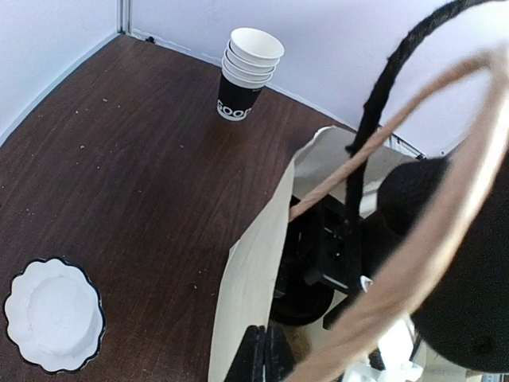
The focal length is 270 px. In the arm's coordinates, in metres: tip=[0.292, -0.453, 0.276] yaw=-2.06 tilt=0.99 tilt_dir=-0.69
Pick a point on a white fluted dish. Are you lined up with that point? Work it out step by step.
White fluted dish: pixel (53, 310)
Spot straight below the gripper: (205, 338)
Offset right in the picture: about -0.203 m
Offset up in the picture: about 0.001 m
Picture right, in the arm's axes = (cos(yaw), sin(yaw)) = (cos(-2.06), sin(-2.06)) = (-0.470, -0.883)
Picture up, in the arm's axes = (-sin(yaw), cos(yaw)) = (0.883, -0.470)
Move = offset right * picture right + offset up * picture up = -0.203 * (-0.470, -0.883) + 0.001 * (0.883, -0.470) = (0.096, 0.179) m
New position = tip + move = (0.292, -0.453) + (0.096, 0.179) = (0.388, -0.274) m
Length of the move = sqrt(0.096^2 + 0.179^2) = 0.203 m
Lined up (within 0.02 m)? 0.203 >= 0.02, so no
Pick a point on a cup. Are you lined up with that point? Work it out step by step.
Cup: pixel (257, 47)
Spot straight below the gripper: (205, 338)
Offset right in the picture: about 0.017 m
Offset up in the picture: about 0.394 m
Picture right, in the arm's axes = (cos(yaw), sin(yaw)) = (cos(-2.06), sin(-2.06)) = (-0.470, -0.883)
Picture up, in the arm's axes = (-sin(yaw), cos(yaw)) = (0.883, -0.470)
Move = offset right * picture right + offset up * picture up = 0.017 * (-0.470, -0.883) + 0.394 * (0.883, -0.470) = (0.340, -0.200) m
New position = tip + move = (0.292, -0.453) + (0.340, -0.200) = (0.632, -0.653) m
Length of the move = sqrt(0.340^2 + (-0.200)^2) = 0.394 m
Lined up (within 0.02 m)? 0.394 >= 0.02, so no
